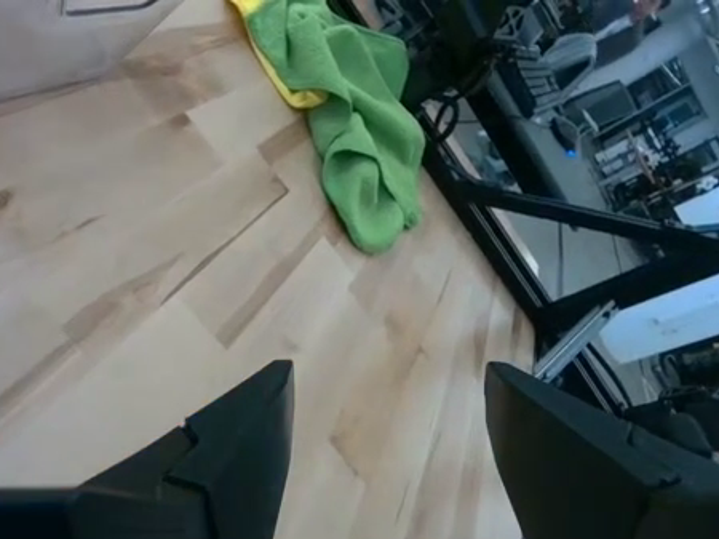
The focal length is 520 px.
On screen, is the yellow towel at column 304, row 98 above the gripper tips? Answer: yes
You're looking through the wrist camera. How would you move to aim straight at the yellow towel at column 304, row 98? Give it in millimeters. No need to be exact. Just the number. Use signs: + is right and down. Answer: [-46, -61]
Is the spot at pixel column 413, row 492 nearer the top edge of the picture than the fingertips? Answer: no
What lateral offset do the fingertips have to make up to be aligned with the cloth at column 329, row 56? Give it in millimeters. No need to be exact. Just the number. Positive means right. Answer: -23
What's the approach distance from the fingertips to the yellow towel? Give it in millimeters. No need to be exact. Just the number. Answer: 396
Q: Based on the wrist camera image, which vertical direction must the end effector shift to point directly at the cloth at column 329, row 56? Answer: up
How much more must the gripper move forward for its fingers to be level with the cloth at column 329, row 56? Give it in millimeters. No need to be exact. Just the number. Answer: 413
